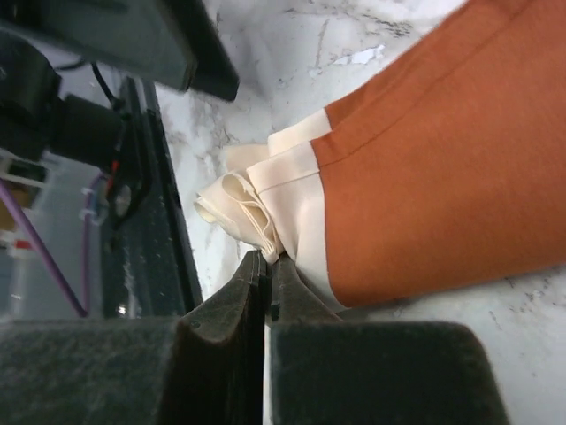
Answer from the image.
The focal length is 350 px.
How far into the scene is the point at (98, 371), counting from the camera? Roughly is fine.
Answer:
~3 centimeters
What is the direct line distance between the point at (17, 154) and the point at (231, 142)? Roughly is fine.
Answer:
~21 centimeters
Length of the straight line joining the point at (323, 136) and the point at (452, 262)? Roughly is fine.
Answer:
~7 centimeters
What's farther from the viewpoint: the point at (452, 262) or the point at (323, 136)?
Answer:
the point at (323, 136)
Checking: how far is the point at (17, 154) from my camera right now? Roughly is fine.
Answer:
~30 centimeters
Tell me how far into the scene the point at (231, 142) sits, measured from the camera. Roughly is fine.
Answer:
~22 centimeters
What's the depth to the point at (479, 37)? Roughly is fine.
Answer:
~11 centimeters
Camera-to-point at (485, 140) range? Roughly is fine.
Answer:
~10 centimeters
